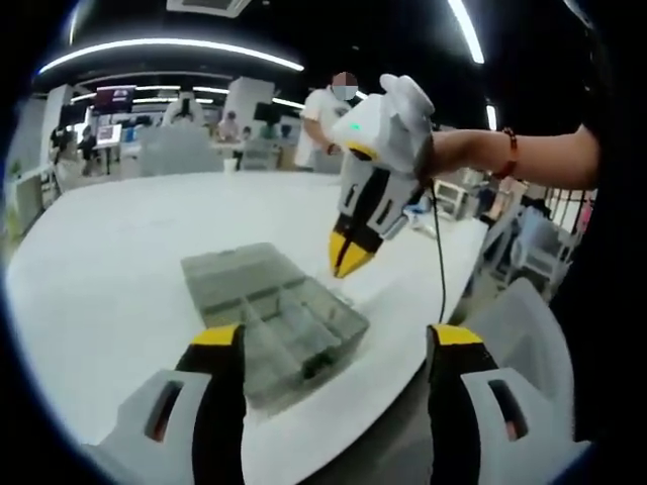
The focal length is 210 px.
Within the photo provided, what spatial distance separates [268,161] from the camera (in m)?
3.110

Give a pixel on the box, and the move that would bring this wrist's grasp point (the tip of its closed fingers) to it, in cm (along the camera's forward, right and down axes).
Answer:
[339, 349], offset (7.9, 0.9, 6.9)

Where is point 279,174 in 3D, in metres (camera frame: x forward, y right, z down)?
(1.241, -0.323, -0.370)

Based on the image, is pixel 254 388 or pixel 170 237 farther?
pixel 170 237

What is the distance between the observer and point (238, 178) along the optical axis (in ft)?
3.125

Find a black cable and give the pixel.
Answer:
[441,255]

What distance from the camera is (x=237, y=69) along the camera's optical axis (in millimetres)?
3445

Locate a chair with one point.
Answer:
(536, 323)

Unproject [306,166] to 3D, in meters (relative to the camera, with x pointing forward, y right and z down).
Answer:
(1.656, -0.208, -0.555)

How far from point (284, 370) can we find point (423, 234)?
69.6cm

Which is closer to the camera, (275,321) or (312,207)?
(275,321)

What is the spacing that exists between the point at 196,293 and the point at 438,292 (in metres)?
0.440

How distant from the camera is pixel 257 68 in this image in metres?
3.613

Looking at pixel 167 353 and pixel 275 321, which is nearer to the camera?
pixel 167 353

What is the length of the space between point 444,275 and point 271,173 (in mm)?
1078

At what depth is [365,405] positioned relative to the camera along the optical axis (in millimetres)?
176

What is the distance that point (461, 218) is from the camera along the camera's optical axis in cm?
126.7

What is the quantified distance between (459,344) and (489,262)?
3103mm

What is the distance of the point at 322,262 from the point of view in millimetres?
435

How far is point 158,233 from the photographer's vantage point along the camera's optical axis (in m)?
0.371
